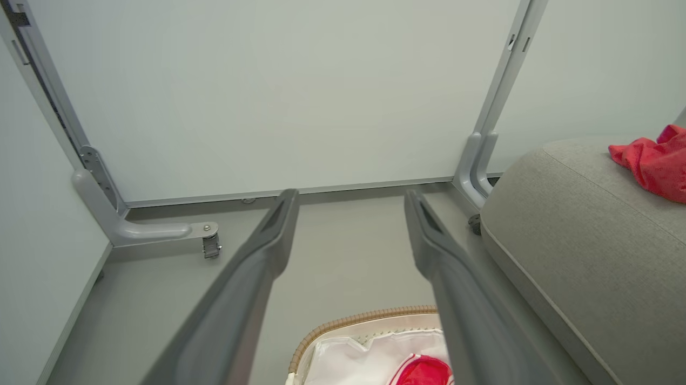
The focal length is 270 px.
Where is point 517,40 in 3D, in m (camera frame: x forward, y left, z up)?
(0.641, -0.446, 0.387)

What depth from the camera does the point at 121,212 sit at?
63.0 centimetres

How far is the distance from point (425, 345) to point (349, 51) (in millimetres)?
586

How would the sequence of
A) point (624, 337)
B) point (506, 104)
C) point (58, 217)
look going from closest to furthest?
point (624, 337)
point (58, 217)
point (506, 104)

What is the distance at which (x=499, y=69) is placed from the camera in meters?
0.674

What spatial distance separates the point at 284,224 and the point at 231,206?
2.464 ft

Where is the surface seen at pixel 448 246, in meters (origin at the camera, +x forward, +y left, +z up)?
(0.077, -0.031, -0.016)

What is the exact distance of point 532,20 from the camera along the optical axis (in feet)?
2.020

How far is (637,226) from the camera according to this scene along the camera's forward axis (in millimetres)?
365

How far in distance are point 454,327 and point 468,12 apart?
0.710 metres

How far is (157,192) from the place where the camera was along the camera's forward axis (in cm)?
64.6

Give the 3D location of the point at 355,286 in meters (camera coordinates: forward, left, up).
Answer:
(0.608, -0.030, -0.213)

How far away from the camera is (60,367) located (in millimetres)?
431

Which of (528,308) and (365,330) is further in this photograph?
(528,308)

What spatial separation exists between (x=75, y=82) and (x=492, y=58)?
911 millimetres

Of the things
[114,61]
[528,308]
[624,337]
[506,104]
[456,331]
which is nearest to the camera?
[456,331]

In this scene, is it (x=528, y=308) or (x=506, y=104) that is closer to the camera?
(x=528, y=308)

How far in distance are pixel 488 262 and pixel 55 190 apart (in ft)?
2.997

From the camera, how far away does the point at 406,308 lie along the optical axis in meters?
0.410

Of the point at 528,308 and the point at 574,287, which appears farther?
the point at 528,308

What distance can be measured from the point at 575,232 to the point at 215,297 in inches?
22.15

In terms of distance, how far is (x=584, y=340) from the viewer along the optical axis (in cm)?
42.7

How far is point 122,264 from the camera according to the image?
59.9cm
